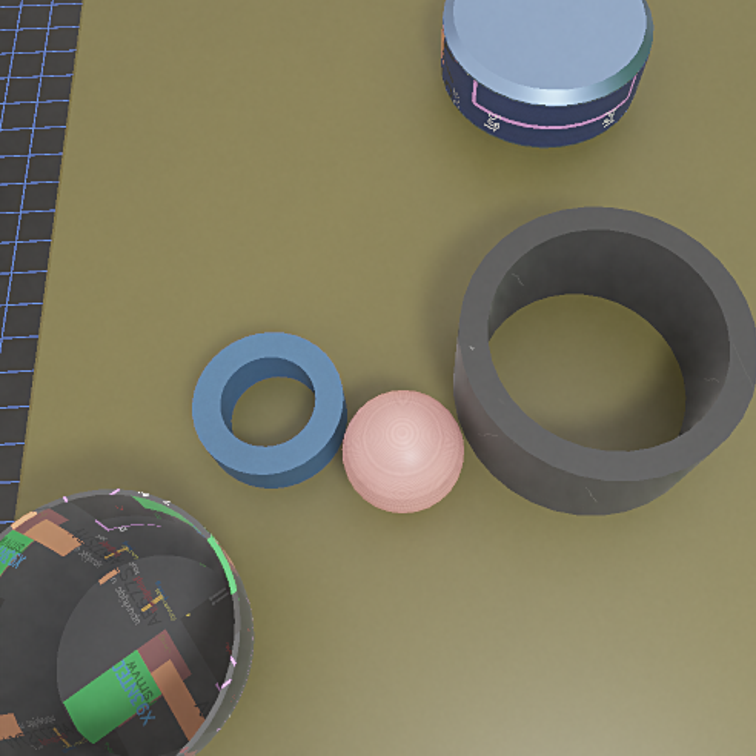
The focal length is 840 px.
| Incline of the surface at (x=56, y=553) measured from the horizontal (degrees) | 83 |
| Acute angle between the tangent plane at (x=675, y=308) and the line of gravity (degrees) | 0 |
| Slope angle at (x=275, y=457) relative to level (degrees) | 0 |
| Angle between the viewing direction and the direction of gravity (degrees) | 21 |
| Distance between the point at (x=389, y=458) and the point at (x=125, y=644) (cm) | 10.4 |
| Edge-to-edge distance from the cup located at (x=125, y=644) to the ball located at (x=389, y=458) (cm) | 4.4 |
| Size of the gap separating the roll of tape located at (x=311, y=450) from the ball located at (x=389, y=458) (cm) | 0.4 |
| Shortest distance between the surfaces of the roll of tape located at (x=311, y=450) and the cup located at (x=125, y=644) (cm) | 2.5 |
